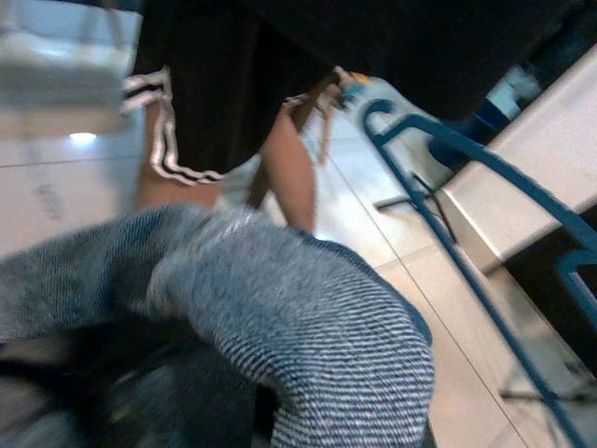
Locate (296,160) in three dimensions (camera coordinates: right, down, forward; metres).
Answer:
(-0.014, -0.116, 0.724)

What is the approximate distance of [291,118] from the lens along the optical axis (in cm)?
86.1

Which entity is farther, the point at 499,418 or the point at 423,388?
the point at 499,418

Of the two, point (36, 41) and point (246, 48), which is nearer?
point (246, 48)

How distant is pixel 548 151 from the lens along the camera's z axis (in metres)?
1.189

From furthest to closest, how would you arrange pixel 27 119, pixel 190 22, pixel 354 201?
pixel 354 201 > pixel 27 119 > pixel 190 22

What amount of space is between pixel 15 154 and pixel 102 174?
183mm

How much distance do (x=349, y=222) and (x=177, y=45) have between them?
3.269 feet

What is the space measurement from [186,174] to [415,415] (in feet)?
1.241

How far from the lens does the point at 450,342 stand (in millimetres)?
1138

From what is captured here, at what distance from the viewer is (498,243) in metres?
1.358

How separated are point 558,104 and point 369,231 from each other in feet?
2.221

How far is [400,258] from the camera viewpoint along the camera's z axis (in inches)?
49.54

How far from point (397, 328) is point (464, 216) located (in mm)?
1462

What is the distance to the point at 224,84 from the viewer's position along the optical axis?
0.332m

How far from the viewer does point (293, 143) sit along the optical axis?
2.327 ft

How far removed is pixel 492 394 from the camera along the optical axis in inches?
43.07

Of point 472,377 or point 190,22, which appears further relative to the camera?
point 472,377

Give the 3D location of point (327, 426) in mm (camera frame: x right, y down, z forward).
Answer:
(4, 33, 62)

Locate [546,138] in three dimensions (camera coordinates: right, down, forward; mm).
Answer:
(753, -257, 1186)

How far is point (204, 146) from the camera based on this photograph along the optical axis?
1.245ft

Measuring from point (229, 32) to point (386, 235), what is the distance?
1069 mm

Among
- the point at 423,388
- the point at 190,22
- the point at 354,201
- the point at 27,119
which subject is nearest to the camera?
the point at 423,388
